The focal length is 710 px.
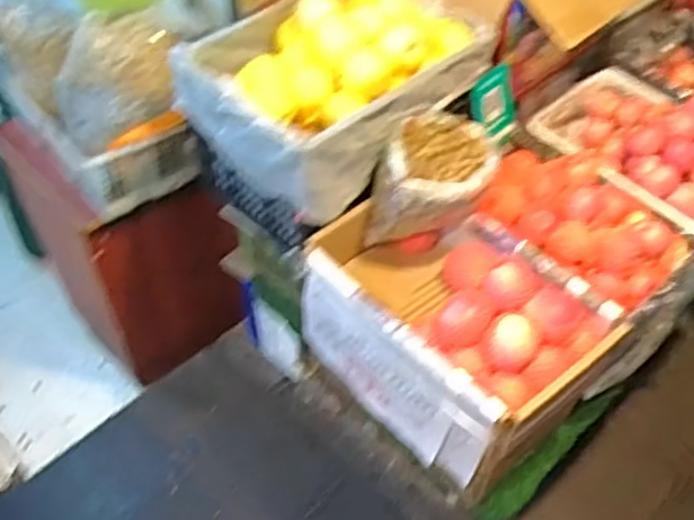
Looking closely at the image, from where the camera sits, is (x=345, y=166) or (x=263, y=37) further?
(x=263, y=37)

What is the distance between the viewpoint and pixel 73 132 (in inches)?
52.37

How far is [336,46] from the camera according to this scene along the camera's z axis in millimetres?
1222

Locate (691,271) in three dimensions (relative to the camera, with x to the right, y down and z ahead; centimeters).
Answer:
(63.9, 2.3, 130.6)

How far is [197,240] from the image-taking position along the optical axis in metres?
1.598

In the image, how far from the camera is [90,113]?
50.67 inches

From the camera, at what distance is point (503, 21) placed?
4.376 ft

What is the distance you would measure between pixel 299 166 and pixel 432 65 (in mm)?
308

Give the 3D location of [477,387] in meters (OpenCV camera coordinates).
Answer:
(0.189, 0.186, 1.014)

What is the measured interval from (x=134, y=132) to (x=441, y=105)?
54.2cm

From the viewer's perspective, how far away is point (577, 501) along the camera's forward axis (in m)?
1.559

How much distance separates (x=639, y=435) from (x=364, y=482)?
2.271 ft

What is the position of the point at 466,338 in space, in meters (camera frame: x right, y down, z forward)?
(0.190, 0.124, 1.108)

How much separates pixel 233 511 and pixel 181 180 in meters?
0.707

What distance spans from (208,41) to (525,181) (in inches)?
24.43

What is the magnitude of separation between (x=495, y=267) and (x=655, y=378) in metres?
0.816

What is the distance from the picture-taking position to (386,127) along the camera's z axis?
1201 mm

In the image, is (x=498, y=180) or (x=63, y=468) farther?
(x=63, y=468)

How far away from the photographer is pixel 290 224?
1.296m

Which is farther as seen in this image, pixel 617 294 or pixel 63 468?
pixel 63 468

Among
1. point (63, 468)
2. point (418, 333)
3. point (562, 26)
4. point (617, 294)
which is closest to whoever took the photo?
point (418, 333)

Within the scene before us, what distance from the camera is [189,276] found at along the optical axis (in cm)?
163.5

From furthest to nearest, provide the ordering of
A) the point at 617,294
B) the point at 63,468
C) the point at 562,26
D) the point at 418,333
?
the point at 63,468 > the point at 562,26 > the point at 617,294 > the point at 418,333
